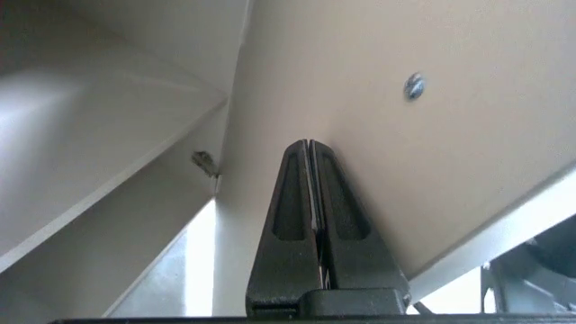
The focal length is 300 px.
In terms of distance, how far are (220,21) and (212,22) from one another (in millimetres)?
11

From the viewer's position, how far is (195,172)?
57.5 cm

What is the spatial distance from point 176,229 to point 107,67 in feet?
0.940

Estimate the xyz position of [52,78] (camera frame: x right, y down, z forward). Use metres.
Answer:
(-0.297, -0.110, 0.371)

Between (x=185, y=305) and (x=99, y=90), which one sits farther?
(x=185, y=305)

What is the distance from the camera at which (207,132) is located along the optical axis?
1.644ft

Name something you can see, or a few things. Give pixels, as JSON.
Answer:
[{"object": "white cabinet door", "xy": [432, 162]}]

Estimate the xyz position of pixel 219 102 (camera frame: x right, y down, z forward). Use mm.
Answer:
(-99, -93, 434)

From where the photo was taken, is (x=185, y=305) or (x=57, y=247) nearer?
(x=57, y=247)

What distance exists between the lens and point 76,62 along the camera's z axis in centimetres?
40.4

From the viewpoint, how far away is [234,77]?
1.401 feet

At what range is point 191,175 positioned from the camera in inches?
23.09

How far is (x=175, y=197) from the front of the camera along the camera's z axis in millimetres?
576

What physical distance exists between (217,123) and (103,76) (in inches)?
6.64

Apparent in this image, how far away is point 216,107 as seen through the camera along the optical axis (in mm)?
432

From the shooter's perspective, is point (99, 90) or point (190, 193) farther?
point (190, 193)

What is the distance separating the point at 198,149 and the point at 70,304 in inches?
11.96

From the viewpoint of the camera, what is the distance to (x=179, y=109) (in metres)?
0.409
